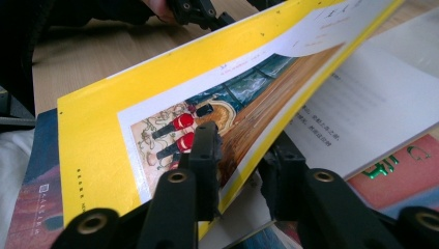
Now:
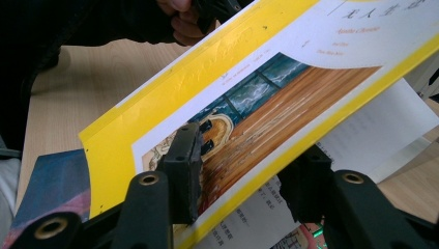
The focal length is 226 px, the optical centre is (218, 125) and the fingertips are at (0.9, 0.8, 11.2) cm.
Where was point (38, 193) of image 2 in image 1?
[44, 149]
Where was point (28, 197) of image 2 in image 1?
[35, 154]
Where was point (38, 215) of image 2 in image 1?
[47, 171]
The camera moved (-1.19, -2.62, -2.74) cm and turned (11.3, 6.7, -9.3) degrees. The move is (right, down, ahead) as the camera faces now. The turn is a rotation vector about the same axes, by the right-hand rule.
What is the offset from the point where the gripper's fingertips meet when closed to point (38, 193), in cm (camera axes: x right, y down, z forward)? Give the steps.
Match in image 1: (44, 149)
Lens distortion: small
Without the rotation = (44, 149) rotated by (-11.3, -6.7, 9.3) degrees = (-15, 165)
Shift in x = -15 - 38 = -53 px
Pixels from centre = -15 - 218 = -233 px
Depth = (focal length * move right - pixels from centre * move ahead) / shift = (226 * (-1.19) - (-233) * (-2.74)) / (-53) = (-268.94 - 638.42) / (-53) = -907.36 / (-53) = 17.1 cm
Right of the camera ≈ -13.8 cm
Down from the camera ≈ 5.2 cm
From the fingertips = (right, down, depth) - fingertips = (-13.8, 5.2, 17.1) - (0.9, 0.8, 11.2) = (-14.7, 4.4, 5.9) cm
Between the fingers? no
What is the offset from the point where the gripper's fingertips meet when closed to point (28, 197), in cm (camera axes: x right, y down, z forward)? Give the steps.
Match in image 1: (35, 154)
Lens distortion: small
Without the rotation = (35, 154) rotated by (-11.3, -6.7, 9.3) degrees = (-28, 169)
Shift in x = -28 - 28 = -56 px
Pixels from centre = -28 - 218 = -246 px
Depth = (focal length * move right - pixels from centre * move ahead) / shift = (226 * (-1.19) - (-246) * (-2.74)) / (-56) = (-268.94 - 674.04) / (-56) = -942.98 / (-56) = 16.8 cm
Right of the camera ≈ -14.3 cm
Down from the camera ≈ 5.4 cm
From the fingertips = (right, down, depth) - fingertips = (-14.3, 5.4, 16.8) - (0.9, 0.8, 11.2) = (-15.2, 4.6, 5.6) cm
Between the fingers? no
